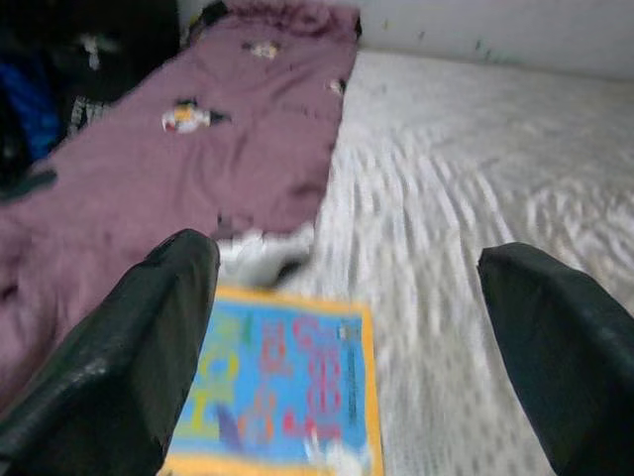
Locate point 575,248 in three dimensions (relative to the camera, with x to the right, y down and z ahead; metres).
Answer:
(0.334, 0.021, 0.520)

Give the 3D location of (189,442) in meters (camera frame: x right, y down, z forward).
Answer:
(-0.088, 0.145, 0.277)

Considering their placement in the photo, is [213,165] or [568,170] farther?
[568,170]

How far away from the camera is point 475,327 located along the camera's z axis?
0.405 m

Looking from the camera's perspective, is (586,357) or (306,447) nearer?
(586,357)

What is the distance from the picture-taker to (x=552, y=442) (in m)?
0.073

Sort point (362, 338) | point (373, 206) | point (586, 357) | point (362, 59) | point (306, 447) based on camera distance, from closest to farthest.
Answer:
point (586, 357), point (306, 447), point (362, 338), point (373, 206), point (362, 59)

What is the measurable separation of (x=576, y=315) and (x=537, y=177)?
703 millimetres

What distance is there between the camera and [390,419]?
0.319 meters

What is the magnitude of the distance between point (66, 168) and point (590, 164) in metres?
0.866

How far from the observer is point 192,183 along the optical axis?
535 millimetres

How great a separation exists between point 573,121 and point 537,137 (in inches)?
6.99

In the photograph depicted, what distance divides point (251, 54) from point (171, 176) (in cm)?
60.6

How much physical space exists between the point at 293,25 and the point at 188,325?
1.291 metres

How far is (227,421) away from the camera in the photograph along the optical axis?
29.1 cm

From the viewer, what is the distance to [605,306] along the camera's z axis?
0.066 metres

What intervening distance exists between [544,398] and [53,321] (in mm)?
297

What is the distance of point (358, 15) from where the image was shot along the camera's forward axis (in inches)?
46.37

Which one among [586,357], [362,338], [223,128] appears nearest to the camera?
[586,357]

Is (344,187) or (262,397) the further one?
(344,187)

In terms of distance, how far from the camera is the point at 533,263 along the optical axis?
8.2 centimetres

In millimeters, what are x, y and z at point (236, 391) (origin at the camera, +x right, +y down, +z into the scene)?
(-62, 122, 310)

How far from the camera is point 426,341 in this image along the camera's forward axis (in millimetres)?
385
